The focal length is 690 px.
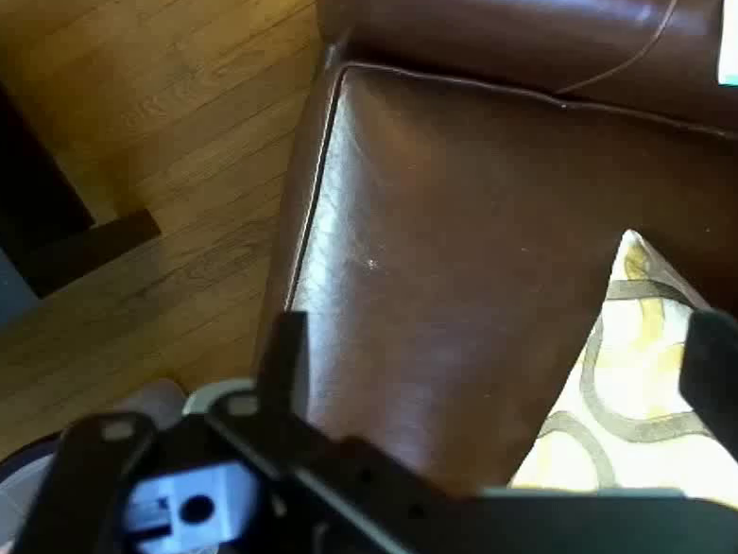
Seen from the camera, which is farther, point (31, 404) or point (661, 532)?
point (31, 404)

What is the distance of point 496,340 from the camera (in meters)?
0.615

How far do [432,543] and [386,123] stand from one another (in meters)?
0.529

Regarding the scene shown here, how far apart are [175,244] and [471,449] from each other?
2.141 ft

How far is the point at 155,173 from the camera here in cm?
107.7

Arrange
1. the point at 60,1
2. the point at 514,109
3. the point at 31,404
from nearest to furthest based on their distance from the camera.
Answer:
the point at 514,109, the point at 60,1, the point at 31,404

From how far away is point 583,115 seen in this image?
585mm

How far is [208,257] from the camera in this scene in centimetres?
111.0

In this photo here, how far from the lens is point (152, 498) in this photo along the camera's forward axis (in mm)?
106

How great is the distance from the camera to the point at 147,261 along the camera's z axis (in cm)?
110.9

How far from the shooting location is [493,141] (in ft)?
1.917

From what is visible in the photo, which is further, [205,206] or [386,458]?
[205,206]

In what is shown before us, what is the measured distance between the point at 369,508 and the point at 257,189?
103.0cm

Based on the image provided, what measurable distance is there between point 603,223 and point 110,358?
2.800 feet

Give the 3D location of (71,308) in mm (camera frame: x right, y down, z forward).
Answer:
(-485, 51, 1125)

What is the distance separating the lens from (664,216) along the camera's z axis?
0.601 m

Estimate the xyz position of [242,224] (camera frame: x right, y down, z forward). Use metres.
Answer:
(-0.202, -0.084, 1.098)

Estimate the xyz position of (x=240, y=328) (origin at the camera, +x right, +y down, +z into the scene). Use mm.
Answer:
(-211, 84, 1138)

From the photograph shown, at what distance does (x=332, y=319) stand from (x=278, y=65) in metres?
0.574

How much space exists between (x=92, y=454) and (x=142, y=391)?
1.102 m

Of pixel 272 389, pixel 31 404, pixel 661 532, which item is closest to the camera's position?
pixel 661 532

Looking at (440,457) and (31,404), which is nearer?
(440,457)

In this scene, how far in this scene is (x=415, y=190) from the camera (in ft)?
1.935
